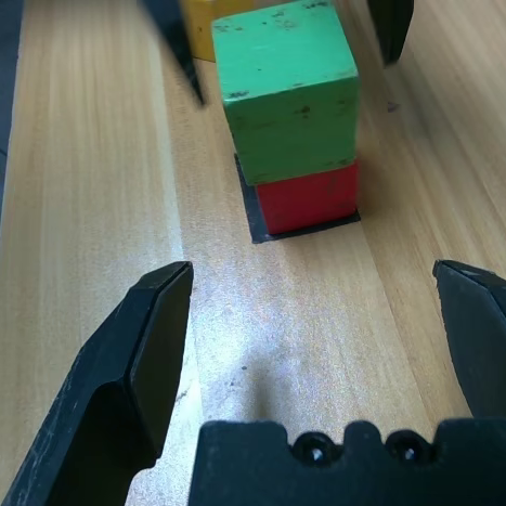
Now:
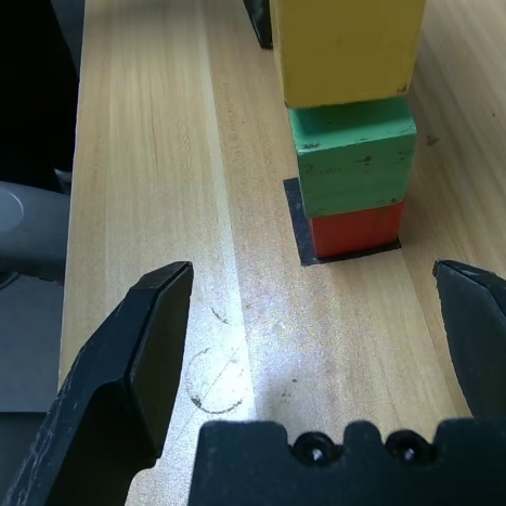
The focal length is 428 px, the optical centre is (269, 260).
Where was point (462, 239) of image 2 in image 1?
[426, 209]
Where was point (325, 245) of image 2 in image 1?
[275, 218]
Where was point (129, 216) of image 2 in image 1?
[68, 197]
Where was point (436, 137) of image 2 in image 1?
[396, 103]
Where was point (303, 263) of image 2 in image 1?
[255, 241]
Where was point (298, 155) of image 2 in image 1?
[225, 106]
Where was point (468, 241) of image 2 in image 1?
[432, 210]
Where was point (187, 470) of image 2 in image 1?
hidden
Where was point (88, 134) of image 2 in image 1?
[26, 113]
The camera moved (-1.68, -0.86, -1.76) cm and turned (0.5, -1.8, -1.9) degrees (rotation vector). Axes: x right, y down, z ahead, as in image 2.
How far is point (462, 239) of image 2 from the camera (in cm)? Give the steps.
Same point in image 1: (426, 209)
Lens distortion: small
Corrected for the turn = (426, 209) rotated by (-0.5, 1.8, 1.9) degrees = (443, 218)
Shift in y = 218 - 239 = -21 px
Pixels from centre = 218 - 260 = -42 px
Depth = (focal length * move down - pixels from centre * move ahead) / shift = (428 * (-0.86) - (-42) * (-1.76)) / (-21) = (-368.08 - 73.92) / (-21) = -442 / (-21) = 21.0 cm
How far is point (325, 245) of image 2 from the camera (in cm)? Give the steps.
Same point in image 1: (275, 218)
Lens distortion: small
Corrected for the turn = (275, 218) rotated by (-0.5, 1.8, 1.9) degrees = (290, 222)
Shift in x = 290 - 325 = -35 px
Pixels from centre = 290 - 269 = 21 px
Depth = (focal length * move right - pixels from centre * move ahead) / shift = (428 * (-1.68) - 21 * (-1.76)) / (-35) = (-719.04 - (-36.96)) / (-35) = -682.08 / (-35) = 19.5 cm
